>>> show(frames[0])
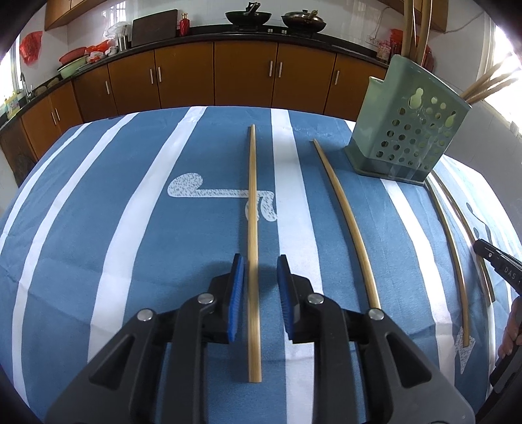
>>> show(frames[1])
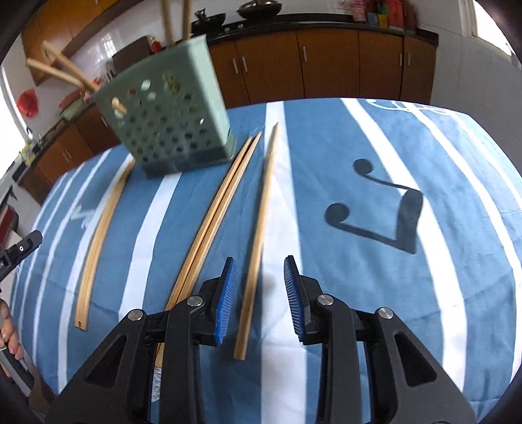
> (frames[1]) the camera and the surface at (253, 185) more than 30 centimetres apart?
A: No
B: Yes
A: No
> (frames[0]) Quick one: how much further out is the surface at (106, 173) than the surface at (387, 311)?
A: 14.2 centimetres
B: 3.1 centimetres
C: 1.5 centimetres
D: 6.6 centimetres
D: 6.6 centimetres
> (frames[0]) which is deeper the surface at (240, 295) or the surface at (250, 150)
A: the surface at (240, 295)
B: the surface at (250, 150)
B: the surface at (250, 150)
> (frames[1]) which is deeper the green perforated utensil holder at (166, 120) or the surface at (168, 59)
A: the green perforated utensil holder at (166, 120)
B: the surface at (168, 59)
A: the green perforated utensil holder at (166, 120)
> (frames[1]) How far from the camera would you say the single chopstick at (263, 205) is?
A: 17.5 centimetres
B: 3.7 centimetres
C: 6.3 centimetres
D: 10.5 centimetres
A: 17.5 centimetres
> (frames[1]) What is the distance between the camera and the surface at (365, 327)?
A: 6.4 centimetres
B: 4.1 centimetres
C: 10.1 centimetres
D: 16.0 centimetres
A: 6.4 centimetres
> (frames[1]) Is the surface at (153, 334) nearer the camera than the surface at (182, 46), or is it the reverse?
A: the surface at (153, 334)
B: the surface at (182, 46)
A: the surface at (153, 334)
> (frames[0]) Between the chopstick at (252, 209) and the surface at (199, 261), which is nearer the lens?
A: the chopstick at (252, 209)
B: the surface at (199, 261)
B: the surface at (199, 261)
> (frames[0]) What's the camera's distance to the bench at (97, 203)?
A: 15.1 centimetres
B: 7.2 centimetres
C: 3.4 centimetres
A: 15.1 centimetres
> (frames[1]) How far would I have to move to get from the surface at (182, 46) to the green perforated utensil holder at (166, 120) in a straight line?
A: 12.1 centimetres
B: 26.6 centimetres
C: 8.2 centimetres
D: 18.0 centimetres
C: 8.2 centimetres
